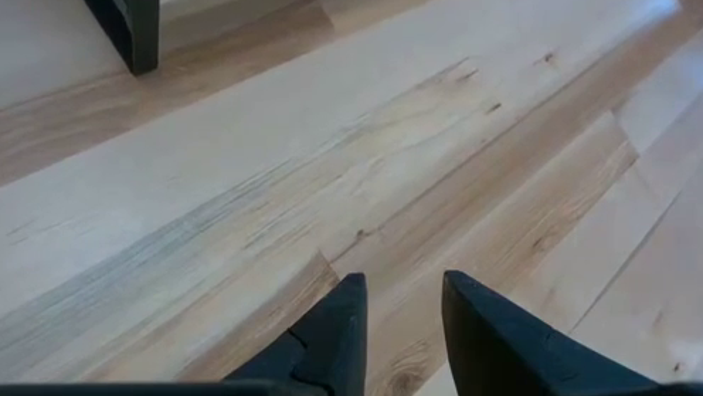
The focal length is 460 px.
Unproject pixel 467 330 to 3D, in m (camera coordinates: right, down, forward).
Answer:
(0.022, 0.025, 0.085)

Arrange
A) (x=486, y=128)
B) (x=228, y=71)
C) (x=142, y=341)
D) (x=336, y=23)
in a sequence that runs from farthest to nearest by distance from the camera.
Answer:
1. (x=486, y=128)
2. (x=336, y=23)
3. (x=228, y=71)
4. (x=142, y=341)

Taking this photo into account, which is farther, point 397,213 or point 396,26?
point 396,26

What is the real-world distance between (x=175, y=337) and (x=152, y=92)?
109 mm

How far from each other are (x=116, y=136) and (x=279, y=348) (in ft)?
0.552

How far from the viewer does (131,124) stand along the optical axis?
0.205 m

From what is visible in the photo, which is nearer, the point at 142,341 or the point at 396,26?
the point at 142,341

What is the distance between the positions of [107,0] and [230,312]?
14.9 centimetres

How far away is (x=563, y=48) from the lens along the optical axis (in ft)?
1.136

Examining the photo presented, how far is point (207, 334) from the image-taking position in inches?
7.59

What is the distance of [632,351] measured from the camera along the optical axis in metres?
0.289

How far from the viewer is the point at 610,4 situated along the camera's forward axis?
39.0cm

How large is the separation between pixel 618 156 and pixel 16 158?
0.367 metres

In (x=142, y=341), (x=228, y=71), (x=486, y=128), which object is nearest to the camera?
(x=142, y=341)

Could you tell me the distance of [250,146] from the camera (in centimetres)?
22.4

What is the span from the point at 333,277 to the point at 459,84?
0.497 ft

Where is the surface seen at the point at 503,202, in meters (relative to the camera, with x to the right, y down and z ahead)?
(0.093, 0.003, 0.279)

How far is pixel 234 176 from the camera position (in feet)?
0.712

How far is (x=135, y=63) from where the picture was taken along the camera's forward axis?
205 mm

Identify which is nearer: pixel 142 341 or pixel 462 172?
pixel 142 341

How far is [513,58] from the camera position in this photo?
1.048 feet

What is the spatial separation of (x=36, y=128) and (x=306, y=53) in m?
0.132

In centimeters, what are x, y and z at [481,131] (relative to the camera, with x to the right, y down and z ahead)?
(8.1, -4.2, 28.8)
